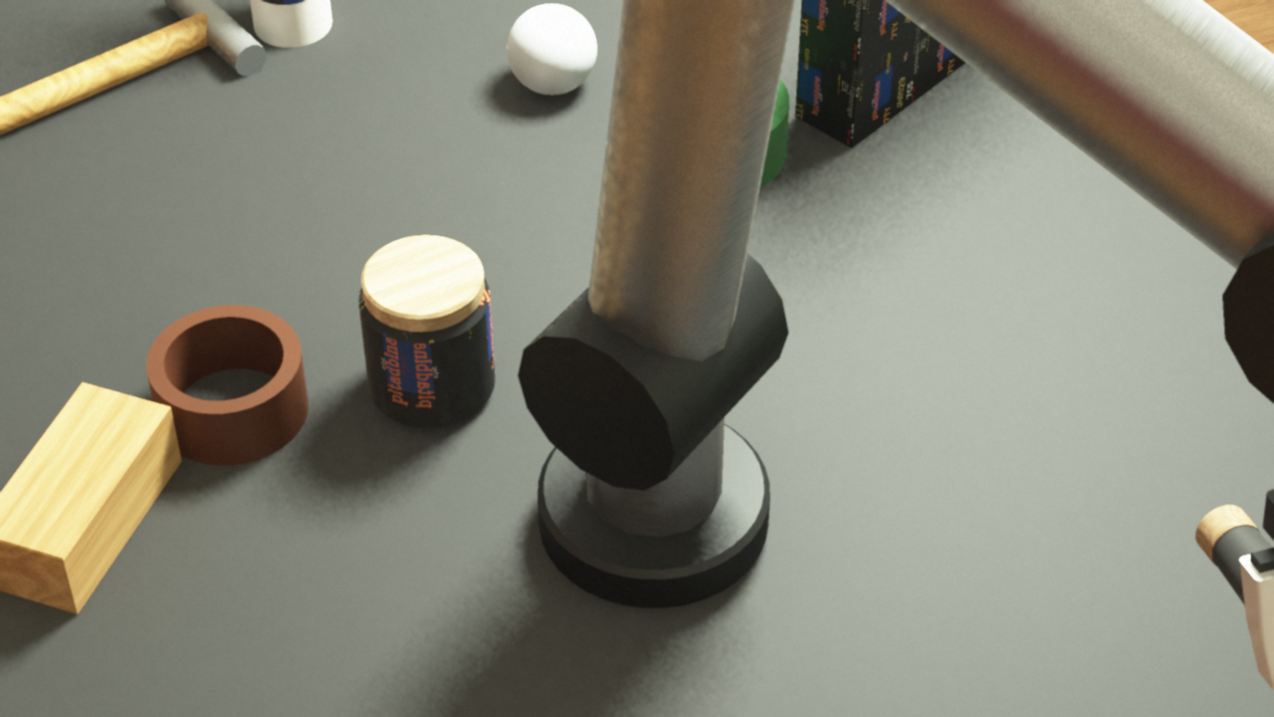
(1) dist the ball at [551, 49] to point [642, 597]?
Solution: The segment joining the ball at [551, 49] and point [642, 597] has a length of 1.6 ft.
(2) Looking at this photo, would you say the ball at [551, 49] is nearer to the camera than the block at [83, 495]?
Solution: no
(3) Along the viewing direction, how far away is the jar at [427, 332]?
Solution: Measured from the camera, the jar at [427, 332] is 4.9 ft away.
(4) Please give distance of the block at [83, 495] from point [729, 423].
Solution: Point [729, 423] lies at a distance from the block at [83, 495] of about 1.3 ft.
